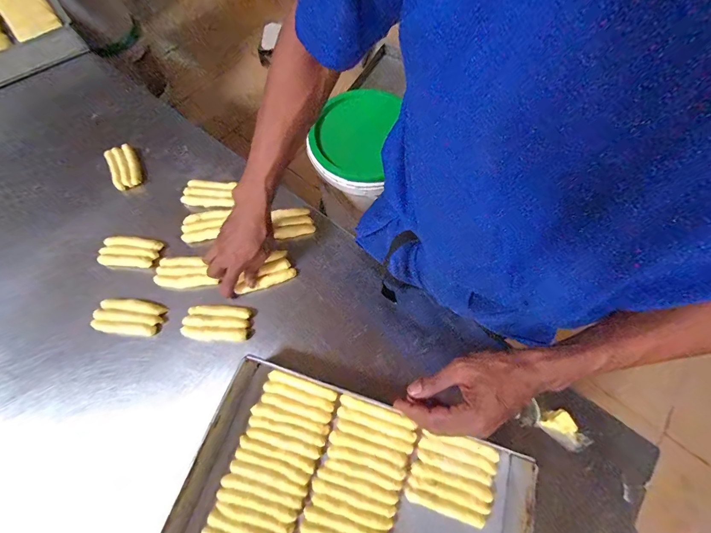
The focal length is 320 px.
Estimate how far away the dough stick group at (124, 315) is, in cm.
51.9
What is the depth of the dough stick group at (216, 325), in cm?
51.7
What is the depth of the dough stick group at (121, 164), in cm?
62.9
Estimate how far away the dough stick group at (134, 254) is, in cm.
56.3
